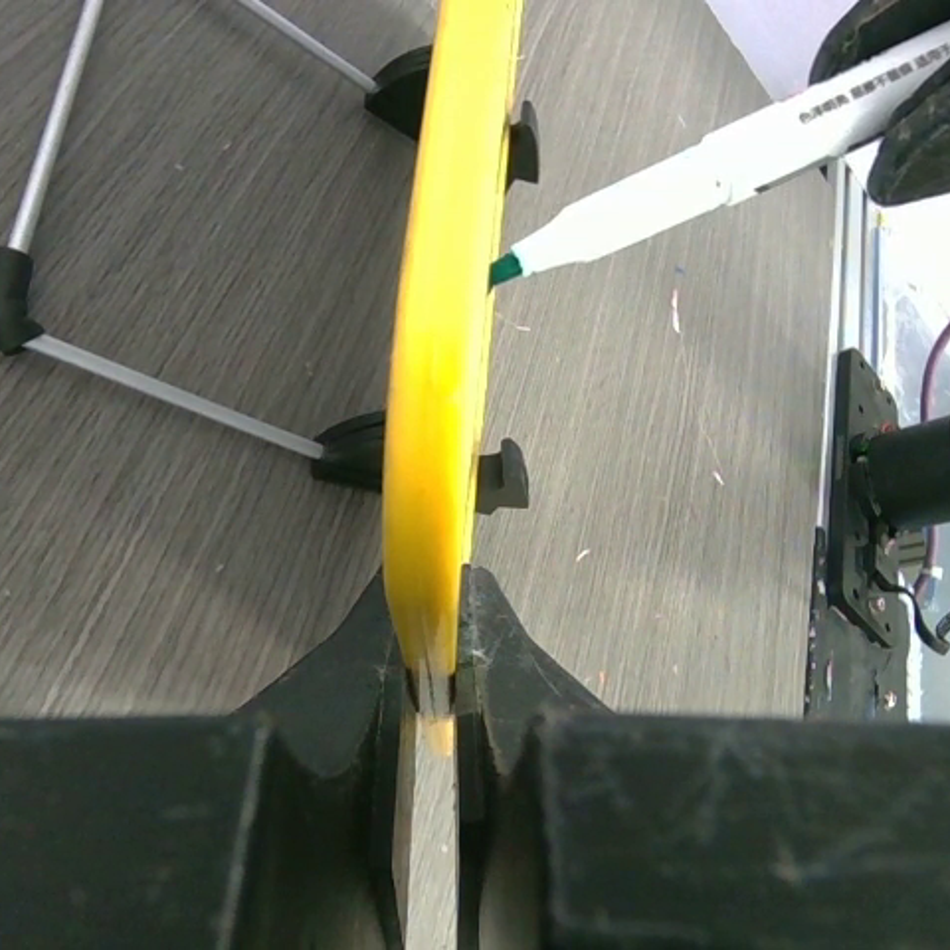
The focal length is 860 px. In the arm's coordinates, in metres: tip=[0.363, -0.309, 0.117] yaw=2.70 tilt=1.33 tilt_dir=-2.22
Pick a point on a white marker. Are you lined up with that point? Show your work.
White marker: at (826, 119)
Where the gripper would land if it went straight down: (186, 662)
Error right in the image: about -0.001 m
Error up in the image: about 0.043 m
Image right, in the arm's axes = (cos(yaw), sin(yaw)) = (cos(2.70), sin(2.70)) = (-0.904, 0.427)
Image up, in the arm's axes = (-sin(yaw), cos(yaw)) = (-0.427, -0.904)
Move = error right * image right + error up * image up = -0.001 * (-0.904, 0.427) + 0.043 * (-0.427, -0.904) = (-0.017, -0.039) m
New position = tip + move = (0.363, -0.309) + (-0.017, -0.039) = (0.346, -0.348) m
Distance to move = sqrt((-0.017)^2 + (-0.039)^2) = 0.043 m
Lined up (within 0.02 m)? 0.043 >= 0.02, so no
